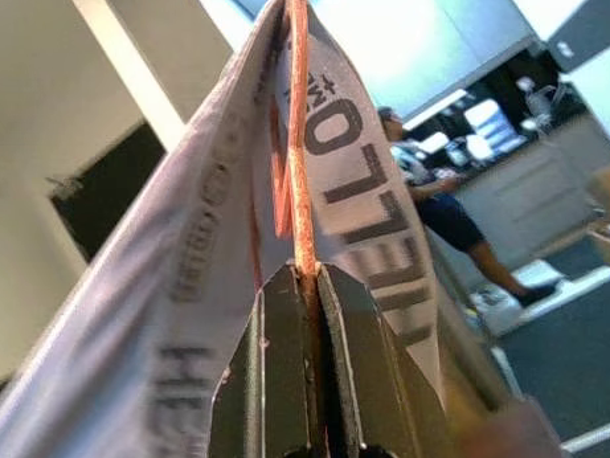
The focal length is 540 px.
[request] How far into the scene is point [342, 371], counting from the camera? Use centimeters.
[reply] I'd say 7.6 cm.
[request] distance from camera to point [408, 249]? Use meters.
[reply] Maybe 0.152 m.
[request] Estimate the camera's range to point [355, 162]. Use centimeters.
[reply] Approximately 15.4 cm.
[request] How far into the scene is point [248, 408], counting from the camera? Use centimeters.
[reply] Depth: 7.0 cm.
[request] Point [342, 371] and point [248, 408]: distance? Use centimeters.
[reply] approx 1.4 cm
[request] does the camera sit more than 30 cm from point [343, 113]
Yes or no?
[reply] no
